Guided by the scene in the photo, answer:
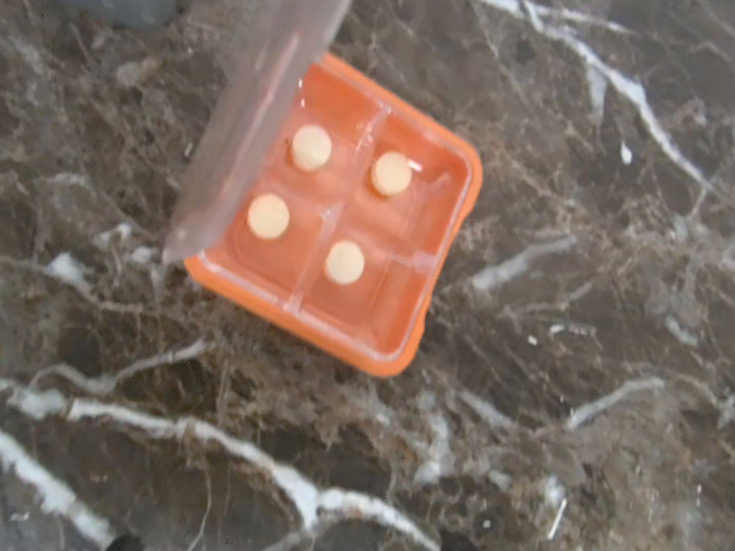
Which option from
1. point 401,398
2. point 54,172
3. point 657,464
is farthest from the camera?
point 657,464

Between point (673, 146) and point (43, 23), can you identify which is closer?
point (43, 23)

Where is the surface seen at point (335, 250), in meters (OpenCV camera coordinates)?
(-0.009, -0.006, 0.135)

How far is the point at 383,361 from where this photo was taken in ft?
0.425

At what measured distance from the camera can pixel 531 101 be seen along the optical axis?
0.582 ft

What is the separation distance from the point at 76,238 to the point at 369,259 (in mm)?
79

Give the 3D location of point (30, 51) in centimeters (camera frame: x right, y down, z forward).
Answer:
(-9.0, -5.6, 11.9)

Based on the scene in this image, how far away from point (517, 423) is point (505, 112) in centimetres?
9.5

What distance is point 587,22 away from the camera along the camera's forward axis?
0.189 metres

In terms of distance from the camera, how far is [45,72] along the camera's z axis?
120 mm

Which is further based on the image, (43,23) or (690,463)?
(690,463)

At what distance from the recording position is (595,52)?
0.621ft

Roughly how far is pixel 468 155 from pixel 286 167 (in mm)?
52

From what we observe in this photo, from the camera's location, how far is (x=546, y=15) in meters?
0.183

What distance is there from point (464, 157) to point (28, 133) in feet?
0.390

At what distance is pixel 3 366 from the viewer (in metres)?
0.109

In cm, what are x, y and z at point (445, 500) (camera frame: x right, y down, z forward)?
(2.2, 6.4, 15.1)

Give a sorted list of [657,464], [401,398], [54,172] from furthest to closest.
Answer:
[657,464] > [401,398] > [54,172]

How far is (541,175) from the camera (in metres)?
0.176

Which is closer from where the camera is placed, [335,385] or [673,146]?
[335,385]

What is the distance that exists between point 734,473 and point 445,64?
0.168m

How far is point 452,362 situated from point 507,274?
33 mm

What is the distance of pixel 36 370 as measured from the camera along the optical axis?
0.112m
